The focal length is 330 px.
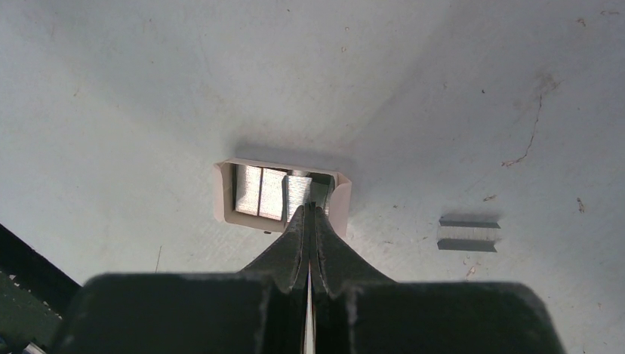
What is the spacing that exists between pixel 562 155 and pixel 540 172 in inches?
0.42

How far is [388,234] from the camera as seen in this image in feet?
0.537

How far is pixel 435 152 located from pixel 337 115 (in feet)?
0.154

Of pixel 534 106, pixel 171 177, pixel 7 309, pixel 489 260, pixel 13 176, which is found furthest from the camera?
pixel 7 309

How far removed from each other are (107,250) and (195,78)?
129 millimetres

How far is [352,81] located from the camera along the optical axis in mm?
144

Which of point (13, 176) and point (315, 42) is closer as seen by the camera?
point (315, 42)

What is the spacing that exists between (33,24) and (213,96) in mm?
103

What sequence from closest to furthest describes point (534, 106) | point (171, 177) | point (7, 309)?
point (534, 106) < point (171, 177) < point (7, 309)

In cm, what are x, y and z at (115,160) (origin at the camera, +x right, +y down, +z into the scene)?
(-11.1, -0.9, 18.2)

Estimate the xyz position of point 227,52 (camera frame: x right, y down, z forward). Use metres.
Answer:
(-0.040, -0.058, 0.151)

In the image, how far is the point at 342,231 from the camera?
0.531 feet

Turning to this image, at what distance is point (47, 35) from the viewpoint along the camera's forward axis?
166mm

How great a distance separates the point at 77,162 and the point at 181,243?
7.7 cm

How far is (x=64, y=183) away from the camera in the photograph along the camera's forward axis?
19.5cm

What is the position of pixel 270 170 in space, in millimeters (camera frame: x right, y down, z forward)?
(-21, -3, 163)

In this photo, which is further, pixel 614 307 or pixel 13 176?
pixel 13 176

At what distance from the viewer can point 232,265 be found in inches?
7.44

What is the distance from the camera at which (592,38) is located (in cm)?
12.2

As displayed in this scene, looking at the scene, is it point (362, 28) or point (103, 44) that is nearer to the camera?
point (362, 28)

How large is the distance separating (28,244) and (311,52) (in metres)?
0.229

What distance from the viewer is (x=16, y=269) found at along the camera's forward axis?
0.758 ft

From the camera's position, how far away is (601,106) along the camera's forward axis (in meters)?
0.129
